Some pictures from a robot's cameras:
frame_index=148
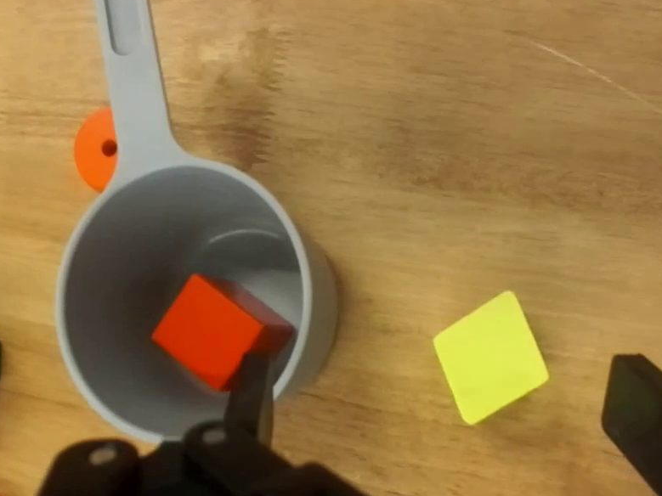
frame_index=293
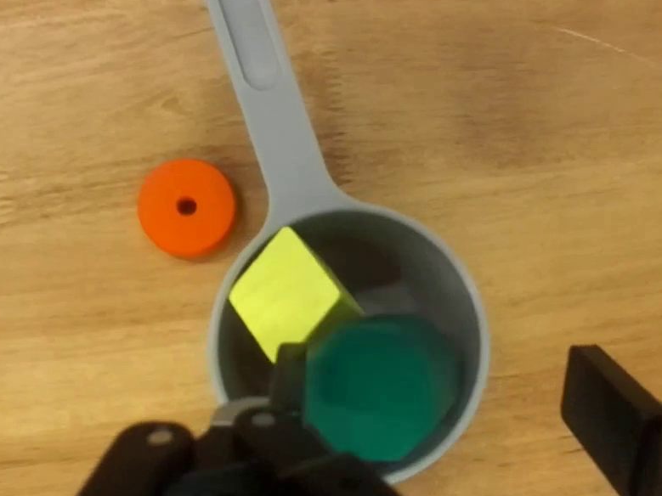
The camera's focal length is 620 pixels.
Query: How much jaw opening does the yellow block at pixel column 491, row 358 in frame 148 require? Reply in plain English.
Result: Close to 1.1 inches.
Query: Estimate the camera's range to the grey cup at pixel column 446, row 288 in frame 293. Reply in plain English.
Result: Its depth is about 8.3 inches.
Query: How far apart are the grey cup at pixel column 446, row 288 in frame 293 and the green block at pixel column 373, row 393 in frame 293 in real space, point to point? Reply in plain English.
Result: Just about 2.1 inches.
